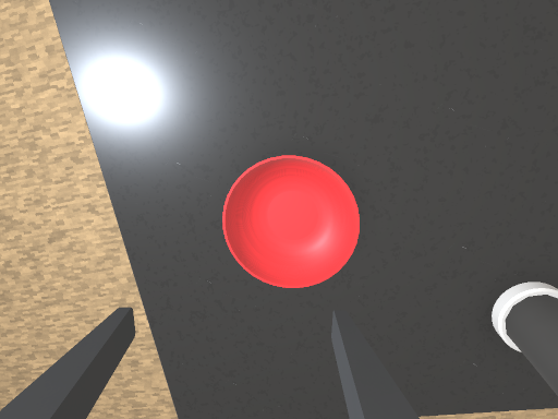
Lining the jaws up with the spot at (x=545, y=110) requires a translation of 31.4 cm right and 7.7 cm up.
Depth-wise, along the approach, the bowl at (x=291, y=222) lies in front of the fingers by 30.5 cm.
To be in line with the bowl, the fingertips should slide 3.6 cm right.
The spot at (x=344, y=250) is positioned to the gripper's right.
